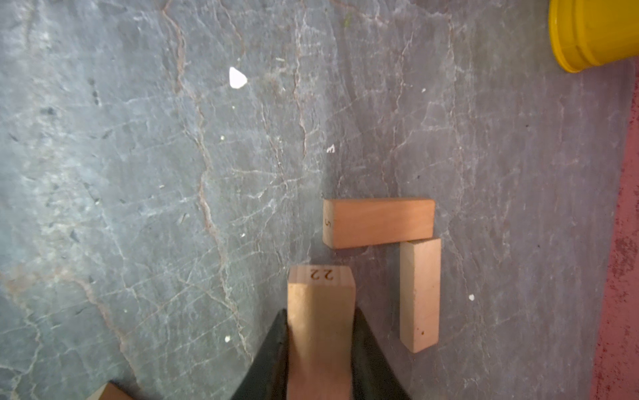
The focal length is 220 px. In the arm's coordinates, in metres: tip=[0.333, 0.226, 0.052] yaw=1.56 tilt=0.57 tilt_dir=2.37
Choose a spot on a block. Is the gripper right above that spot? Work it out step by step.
Block: at (360, 221)
Going straight down, the gripper lands at: (317, 323)
Gap right in the image ≈ 0.038 m
Gap up in the image ≈ 0.035 m
Image right, in the arm's axes = (cos(yaw), sin(yaw)) = (cos(1.56), sin(1.56)) = (0.011, 1.000)
Image up, in the arm's axes = (-sin(yaw), cos(yaw)) = (-1.000, 0.011)
Move = gap right · image right + gap up · image up = 0.038 · (0.011, 1.000) + 0.035 · (-1.000, 0.011) = (-0.035, 0.038) m
New position = tip + move = (0.333, 0.226) + (-0.035, 0.038) = (0.298, 0.264) m
Distance to move = √((-0.035)² + 0.038²) = 0.052 m
Lined up (within 0.02 m)? 0.052 ≥ 0.02, so no
